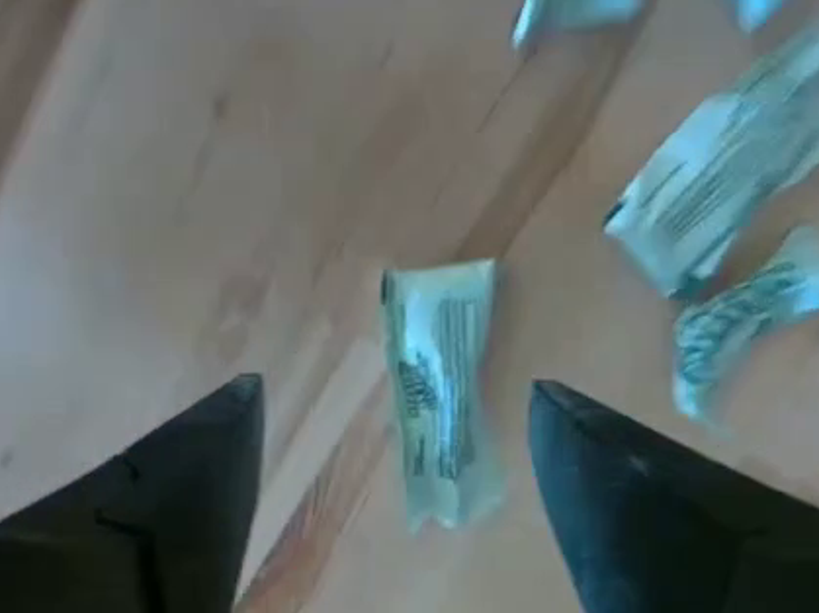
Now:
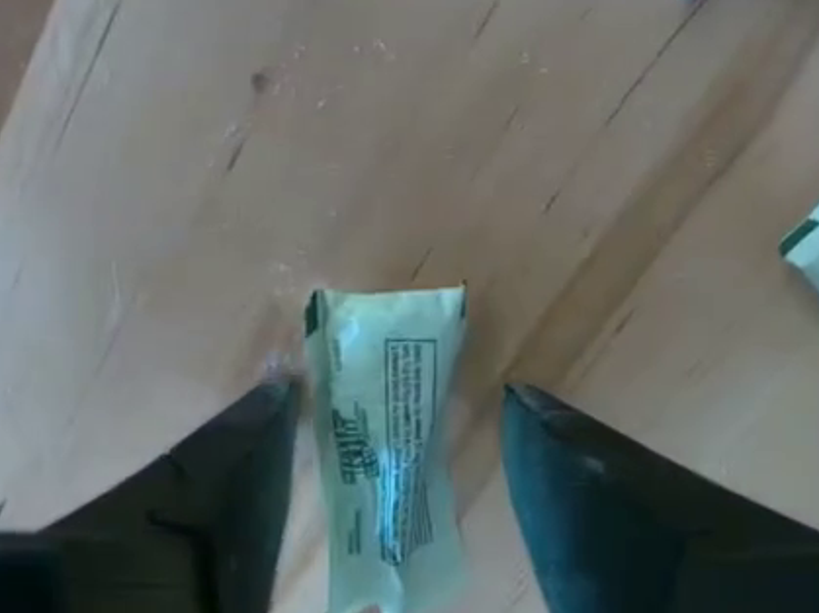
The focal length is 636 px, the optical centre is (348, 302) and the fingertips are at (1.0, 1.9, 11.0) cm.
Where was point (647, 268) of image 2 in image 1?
[514, 240]
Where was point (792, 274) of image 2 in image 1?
[611, 242]
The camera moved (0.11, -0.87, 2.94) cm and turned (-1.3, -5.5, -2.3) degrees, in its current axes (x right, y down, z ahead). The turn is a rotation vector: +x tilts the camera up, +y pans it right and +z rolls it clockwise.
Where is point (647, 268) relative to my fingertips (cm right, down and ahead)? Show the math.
In image 1: (514, 240)
Lens distortion: small
With the camera's turn undone = (514, 240) rotated by (1.3, 5.5, 2.3) degrees = (584, 231)
Disparity in x = 584 - 647 = -63 px
Pixels from centre = 584 - 348 = 236 px
Depth = (focal length * move right - pixels from centre * move ahead) / disparity = (636 * 0.11 - 236 * 2.94) / (-63) = (69.96 - 693.84) / (-63) = -623.88 / (-63) = 9.9 cm
Right of the camera = (x - centre x) * depth / focal length = (647 - 348) * 9.9 / 636 = 4.7 cm
Down from the camera = (y - centre y) * depth / focal length = (268 - 302) * 9.9 / 636 = -0.5 cm
Offset = (right, down, depth) - fingertips = (4.7, -0.5, 9.9) - (1.0, 1.9, 11.0) = (3.7, -2.4, -1.1) cm
Would the fingertips close on that exact spot? no
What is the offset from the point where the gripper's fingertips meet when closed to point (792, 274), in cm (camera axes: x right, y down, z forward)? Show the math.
In image 1: (611, 242)
Lens distortion: small
With the camera's turn undone = (611, 242) rotated by (1.3, 5.5, 2.3) degrees = (689, 237)
Disparity in x = 689 - 792 = -103 px
Pixels from centre = 689 - 348 = 341 px
Depth = (focal length * move right - pixels from centre * move ahead) / disparity = (636 * 0.11 - 341 * 2.94) / (-103) = (69.96 - 1002.54) / (-103) = -932.58 / (-103) = 9.1 cm
Right of the camera = (x - centre x) * depth / focal length = (792 - 348) * 9.1 / 636 = 6.4 cm
Down from the camera = (y - centre y) * depth / focal length = (274 - 302) * 9.1 / 636 = -0.4 cm
Offset = (right, down, depth) - fingertips = (6.4, -0.4, 9.1) - (1.0, 1.9, 11.0) = (5.4, -2.3, -1.9) cm
Would the fingertips close on that exact spot? no
